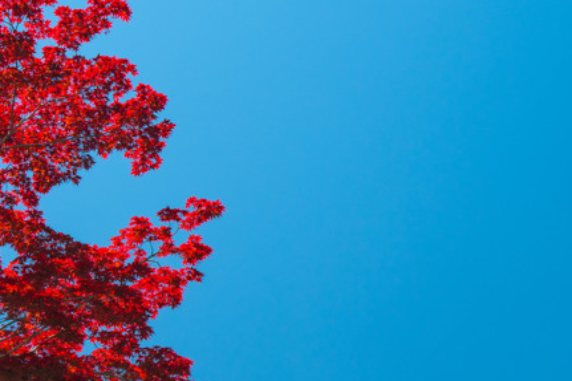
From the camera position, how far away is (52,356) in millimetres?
7379

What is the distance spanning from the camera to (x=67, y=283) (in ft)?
24.6

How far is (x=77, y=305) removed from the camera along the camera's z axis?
7589mm

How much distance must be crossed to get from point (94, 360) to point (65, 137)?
2.41 m

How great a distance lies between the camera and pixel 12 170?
8249 millimetres

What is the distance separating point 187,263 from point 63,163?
182 cm

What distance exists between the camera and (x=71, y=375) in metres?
7.55

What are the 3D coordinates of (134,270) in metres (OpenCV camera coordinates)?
(-1.62, 0.85, 8.24)

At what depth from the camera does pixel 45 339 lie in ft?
25.3

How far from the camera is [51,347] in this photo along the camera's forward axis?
7.71m

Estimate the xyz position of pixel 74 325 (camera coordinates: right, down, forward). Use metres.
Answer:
(-2.12, 1.35, 7.59)

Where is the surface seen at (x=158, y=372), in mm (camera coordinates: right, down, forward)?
(-1384, 1972, 8272)

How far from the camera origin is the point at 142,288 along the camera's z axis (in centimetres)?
860

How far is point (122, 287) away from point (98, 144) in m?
1.63

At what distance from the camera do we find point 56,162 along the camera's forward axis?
8.43 meters
